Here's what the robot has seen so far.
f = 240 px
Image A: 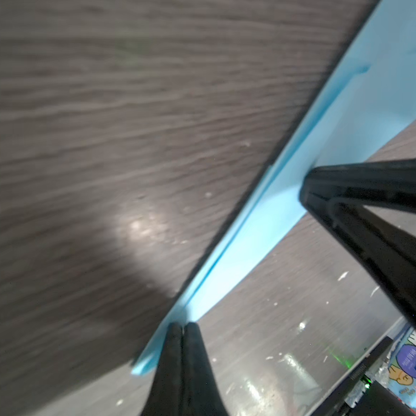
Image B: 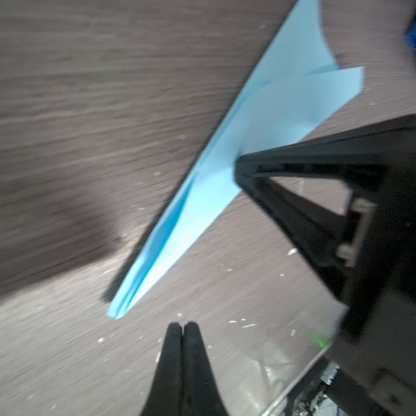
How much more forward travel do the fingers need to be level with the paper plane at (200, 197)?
approximately 5.7 cm
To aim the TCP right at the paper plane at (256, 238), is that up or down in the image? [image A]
up
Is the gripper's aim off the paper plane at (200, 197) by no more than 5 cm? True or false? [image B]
true
